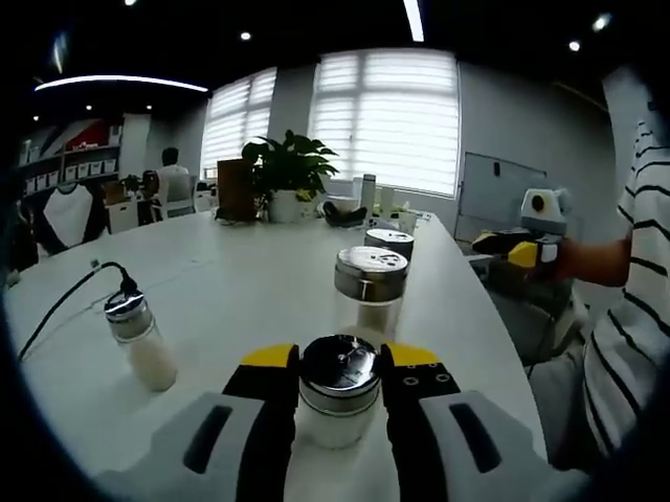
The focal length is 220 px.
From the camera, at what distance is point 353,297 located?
5.68 inches

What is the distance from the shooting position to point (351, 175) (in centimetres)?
233.8

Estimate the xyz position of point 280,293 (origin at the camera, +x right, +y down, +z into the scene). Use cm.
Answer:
(-9.7, 7.0, 32.7)

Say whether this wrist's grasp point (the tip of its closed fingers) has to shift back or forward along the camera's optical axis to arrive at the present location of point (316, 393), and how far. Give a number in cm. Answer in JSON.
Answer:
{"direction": "back", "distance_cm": 3.8}

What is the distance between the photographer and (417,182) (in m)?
2.101

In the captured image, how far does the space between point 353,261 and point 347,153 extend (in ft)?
7.829

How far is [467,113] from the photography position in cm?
166.2

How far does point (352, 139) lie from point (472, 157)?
128.9 cm

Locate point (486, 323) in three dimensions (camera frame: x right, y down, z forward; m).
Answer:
(0.220, 0.115, 0.270)

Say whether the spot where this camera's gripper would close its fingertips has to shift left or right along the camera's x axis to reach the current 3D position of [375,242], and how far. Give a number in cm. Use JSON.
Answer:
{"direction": "right", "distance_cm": 3.6}

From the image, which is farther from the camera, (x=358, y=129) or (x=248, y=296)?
(x=358, y=129)

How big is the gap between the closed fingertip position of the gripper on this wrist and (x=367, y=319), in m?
0.029

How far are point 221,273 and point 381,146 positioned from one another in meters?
2.189

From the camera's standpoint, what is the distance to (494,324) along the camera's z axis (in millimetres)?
265

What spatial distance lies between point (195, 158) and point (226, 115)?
3.485 ft

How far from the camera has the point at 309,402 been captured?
0.091 metres

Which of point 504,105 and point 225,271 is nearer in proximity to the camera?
point 225,271

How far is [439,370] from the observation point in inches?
2.94

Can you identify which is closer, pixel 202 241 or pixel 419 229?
pixel 202 241

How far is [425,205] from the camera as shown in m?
2.096

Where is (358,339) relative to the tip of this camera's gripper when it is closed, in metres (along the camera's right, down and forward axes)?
(0.012, 0.002, -0.005)

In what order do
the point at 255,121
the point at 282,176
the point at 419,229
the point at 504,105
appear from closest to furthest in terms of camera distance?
the point at 282,176 → the point at 419,229 → the point at 504,105 → the point at 255,121

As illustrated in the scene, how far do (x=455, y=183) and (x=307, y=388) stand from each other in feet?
7.540

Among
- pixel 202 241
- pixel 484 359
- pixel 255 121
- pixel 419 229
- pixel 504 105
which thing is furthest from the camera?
pixel 255 121

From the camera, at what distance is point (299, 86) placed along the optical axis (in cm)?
221.2

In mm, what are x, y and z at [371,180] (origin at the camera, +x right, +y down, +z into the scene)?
(137, -322, 1008)

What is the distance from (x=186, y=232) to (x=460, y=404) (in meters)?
0.790
